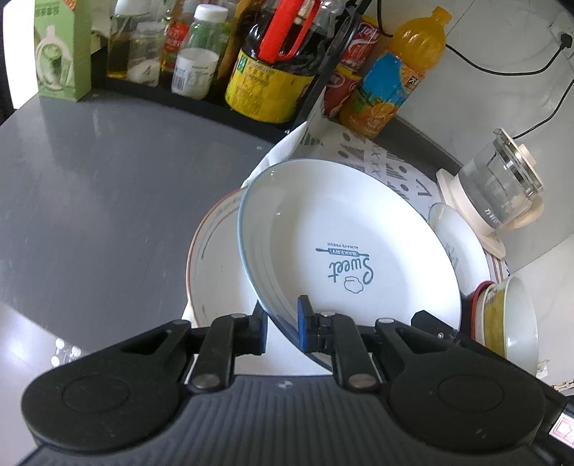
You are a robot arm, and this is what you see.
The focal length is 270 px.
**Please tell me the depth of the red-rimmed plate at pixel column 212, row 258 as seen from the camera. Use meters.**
About 0.206 meters.

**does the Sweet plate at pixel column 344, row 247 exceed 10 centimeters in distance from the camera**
Yes.

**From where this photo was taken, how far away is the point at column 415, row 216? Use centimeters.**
About 23.4 centimeters.

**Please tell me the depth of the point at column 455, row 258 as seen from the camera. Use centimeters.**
About 38.1 centimeters.

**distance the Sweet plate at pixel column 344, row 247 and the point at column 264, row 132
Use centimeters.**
About 19.5 centimeters.

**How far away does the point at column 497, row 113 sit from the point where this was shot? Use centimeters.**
About 39.4 centimeters.

